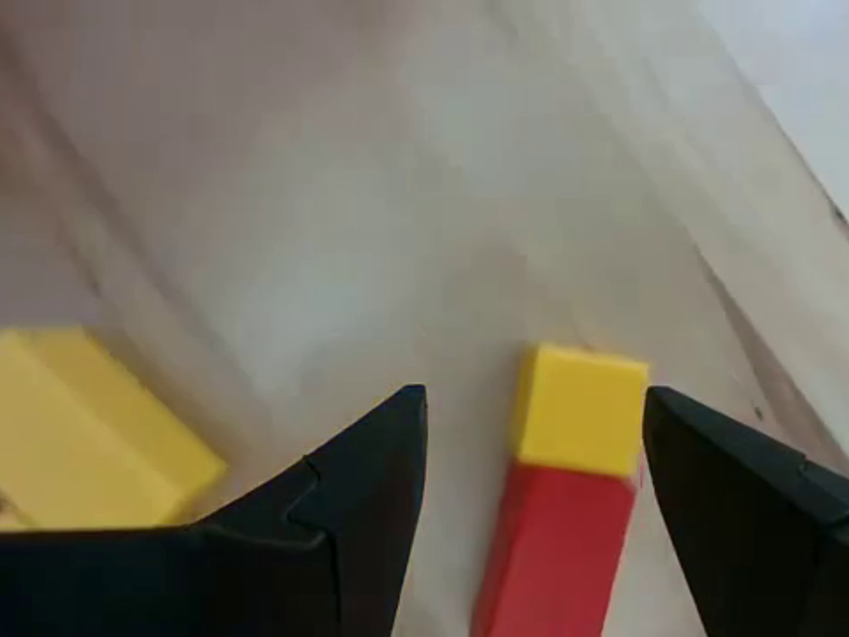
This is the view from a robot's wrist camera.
the yellow block at pixel [582, 411] offset from the jaw tips along pointing direction:
4 cm
the yellow block at pixel [582, 411] left-right relation to gripper:
right
